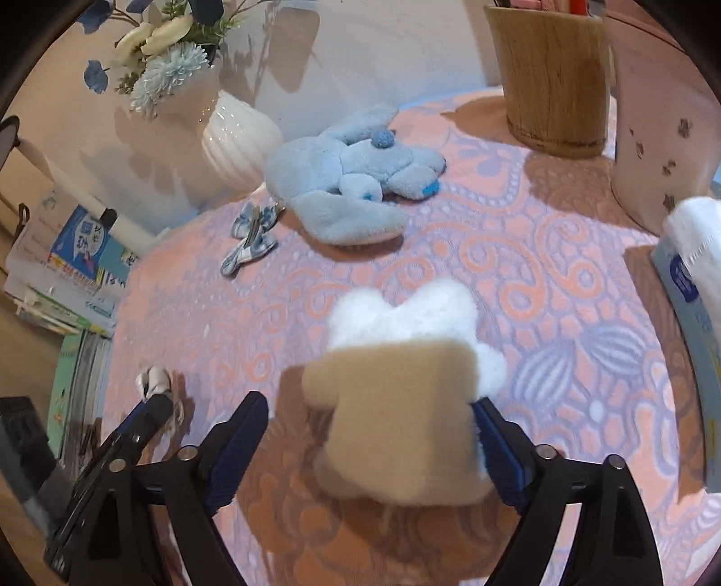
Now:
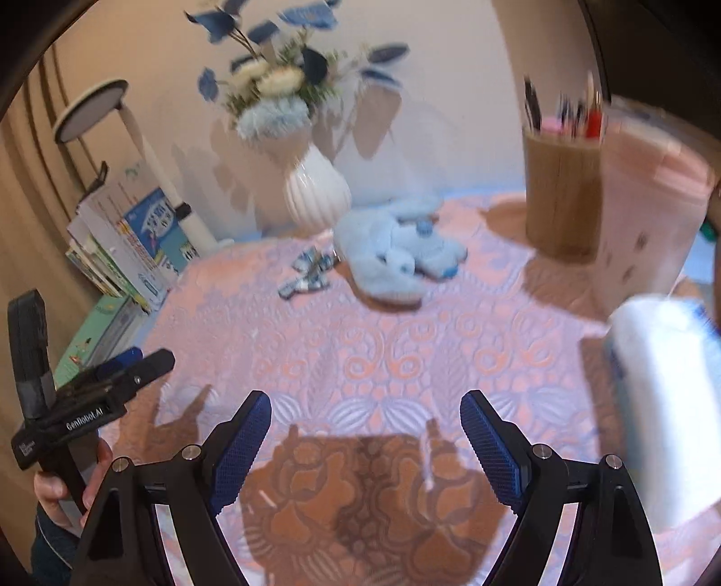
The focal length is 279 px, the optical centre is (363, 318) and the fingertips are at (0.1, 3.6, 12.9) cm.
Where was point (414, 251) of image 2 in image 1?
[377, 171]
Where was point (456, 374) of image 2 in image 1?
[482, 328]
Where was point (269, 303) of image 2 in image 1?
[214, 288]
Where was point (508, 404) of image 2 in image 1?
[561, 360]
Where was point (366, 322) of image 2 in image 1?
[334, 280]
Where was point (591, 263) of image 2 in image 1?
[599, 156]
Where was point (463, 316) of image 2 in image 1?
[466, 244]
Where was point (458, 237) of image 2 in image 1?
[427, 145]
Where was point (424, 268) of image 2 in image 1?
[395, 190]
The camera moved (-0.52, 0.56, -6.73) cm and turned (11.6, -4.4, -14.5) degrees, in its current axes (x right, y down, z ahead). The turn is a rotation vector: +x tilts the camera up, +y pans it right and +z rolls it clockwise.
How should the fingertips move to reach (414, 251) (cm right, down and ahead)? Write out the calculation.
Same point in image 1: (377, 171)
Lens distortion: too large to triangulate
Depth ≈ 24.5 cm
Right of the camera ≈ 4.6 cm
Down from the camera ≈ -6.0 cm
From the fingertips = (right, down, depth) − fingertips = (4.6, -6.0, 24.5) − (0.1, 3.6, 12.9) = (4.5, -9.6, 11.6) cm
Between the fingers? no
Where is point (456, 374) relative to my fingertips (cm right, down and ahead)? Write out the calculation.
Same point in image 1: (482, 328)
Lens distortion: small
With the camera's turn undone = (482, 328) rotated by (-11.6, 4.4, 14.5) degrees = (499, 422)
Parallax in y = 422 − 374 = 48 px
Pixels from centre = 422 − 318 = 104 px
Depth = (focal length × move down − pixels from centre × move ahead) ÷ parallax = (279 × 0.56 − 104 × (-6.73)) ÷ 48 = (156.24 − (-699.92)) ÷ 48 = 856.16 ÷ 48 = 17.8 cm
Right of the camera ≈ 6.3 cm
Down from the camera ≈ 3.8 cm
From the fingertips = (right, down, depth) − fingertips = (6.3, 3.8, 17.8) − (0.1, 3.6, 12.9) = (6.2, 0.2, 4.9) cm
Between the fingers? no
